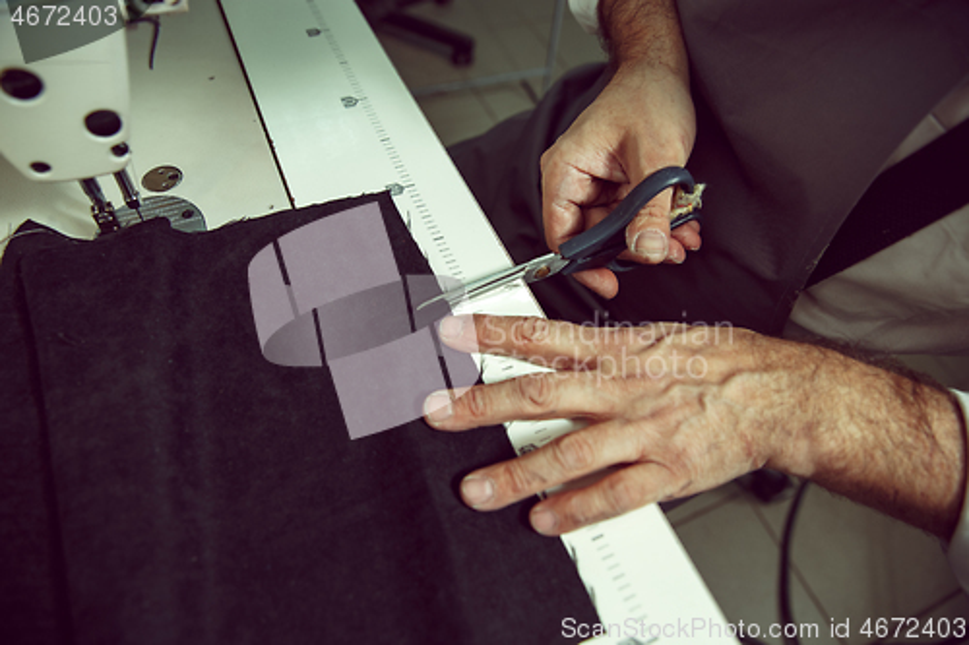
How far apart, point to point, are the scissors near (592, 239) and the scissors blade near (502, 279)?

0.055 m

Is the distance from the camera to pixel (61, 492) smaller than the distance from the camera to the scissors blade near (502, 279)? True or false?

true

distance camera the black scissors handle near (617, 223)

I'd estimate 0.356 m.

What's the extra depth of pixel (572, 299) beyond pixel (950, 132)?

Roughly 0.140 m.

